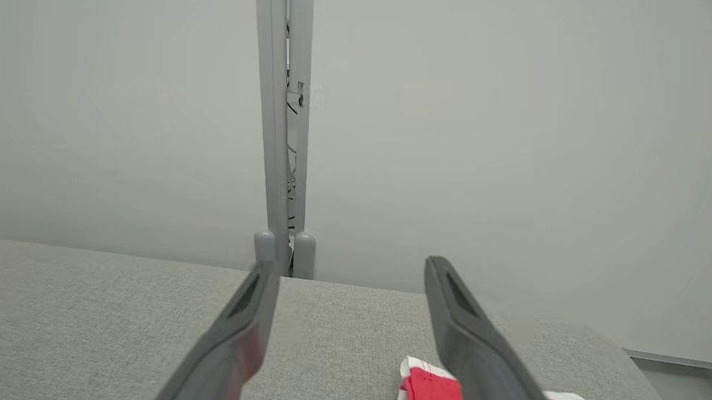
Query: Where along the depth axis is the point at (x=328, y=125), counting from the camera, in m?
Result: 0.561 metres.
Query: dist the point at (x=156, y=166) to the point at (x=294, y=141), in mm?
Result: 240 millimetres.
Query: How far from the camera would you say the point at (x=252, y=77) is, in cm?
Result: 52.9 centimetres.
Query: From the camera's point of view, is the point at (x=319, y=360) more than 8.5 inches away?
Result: Yes.
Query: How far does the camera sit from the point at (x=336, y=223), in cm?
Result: 63.6 centimetres.
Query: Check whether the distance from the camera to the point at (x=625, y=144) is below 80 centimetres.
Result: Yes.
